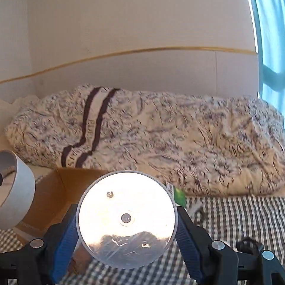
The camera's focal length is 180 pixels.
How far is the checked cloth at (x=262, y=228) away from the surface at (x=210, y=201)?

Around 206 mm

Range to the checked cloth at (x=262, y=228)?

Around 413 mm

Is the camera more than 2000 mm away from the surface at (x=229, y=109)? (Y/N)

N

From this vantage point, how far off is the surface at (x=155, y=103)?

Around 973 mm

Does the gap between the lens and the surface at (x=250, y=178) exceed 1100 mm? (Y/N)

N

Work out how far the surface at (x=210, y=201) is from the camera's viewpoint.

Around 568 mm

Depth check: which is nearer the camera, the surface at (x=13, y=248) or the surface at (x=211, y=98)?

The surface at (x=13, y=248)

Work out how far the surface at (x=166, y=126) is from the camera's viewpoint.

Around 881 mm

